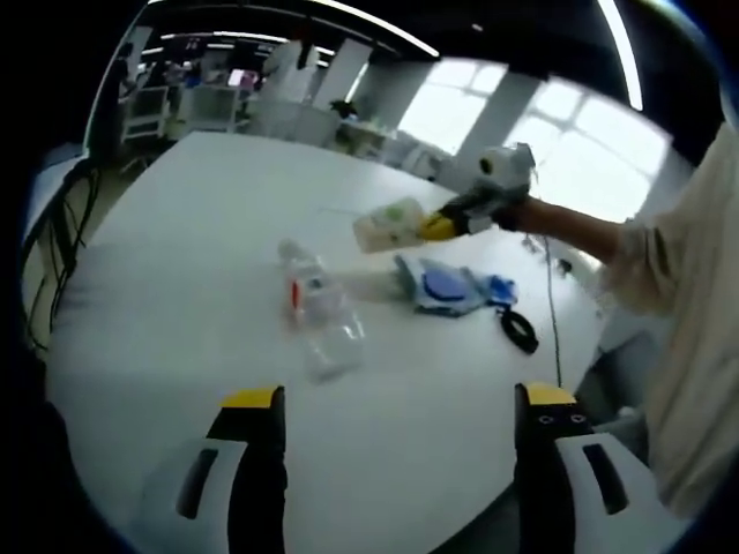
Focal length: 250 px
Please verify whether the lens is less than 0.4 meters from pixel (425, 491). yes
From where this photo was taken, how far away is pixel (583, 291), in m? Roughly 1.397 meters.
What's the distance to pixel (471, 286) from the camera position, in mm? It's about 500 millimeters away.
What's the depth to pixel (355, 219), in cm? Close to 51.8 centimeters.
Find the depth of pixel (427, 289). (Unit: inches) About 16.5 inches from the camera.
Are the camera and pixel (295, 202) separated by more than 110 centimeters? no
